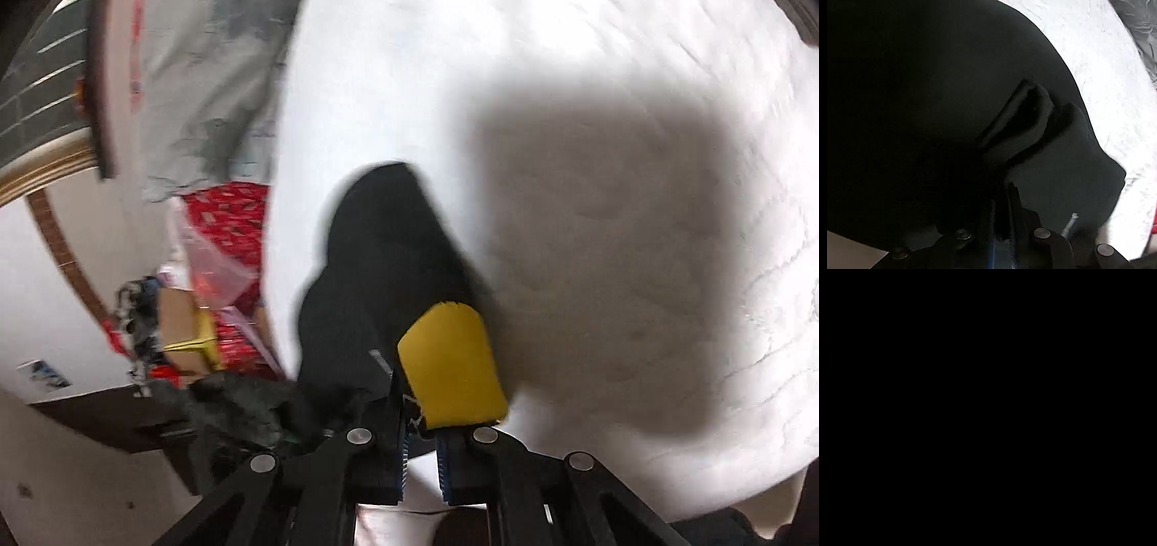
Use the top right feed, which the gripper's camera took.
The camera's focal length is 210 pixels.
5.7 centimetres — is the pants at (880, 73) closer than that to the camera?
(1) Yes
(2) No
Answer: 2
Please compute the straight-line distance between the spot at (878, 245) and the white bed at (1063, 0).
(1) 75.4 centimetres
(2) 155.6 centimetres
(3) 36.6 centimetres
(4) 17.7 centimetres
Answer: 3
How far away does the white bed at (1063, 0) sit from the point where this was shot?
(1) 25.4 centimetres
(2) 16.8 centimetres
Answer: 1
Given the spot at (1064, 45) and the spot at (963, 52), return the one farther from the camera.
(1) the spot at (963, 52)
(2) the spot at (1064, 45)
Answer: 2
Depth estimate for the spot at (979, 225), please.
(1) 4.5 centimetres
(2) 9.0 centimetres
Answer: 2
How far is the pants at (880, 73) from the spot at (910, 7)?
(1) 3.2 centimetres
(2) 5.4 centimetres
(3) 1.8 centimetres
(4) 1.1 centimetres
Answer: 2
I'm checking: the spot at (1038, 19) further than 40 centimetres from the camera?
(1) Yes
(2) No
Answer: 2
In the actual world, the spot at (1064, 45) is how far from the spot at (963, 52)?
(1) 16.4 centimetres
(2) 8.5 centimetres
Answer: 1
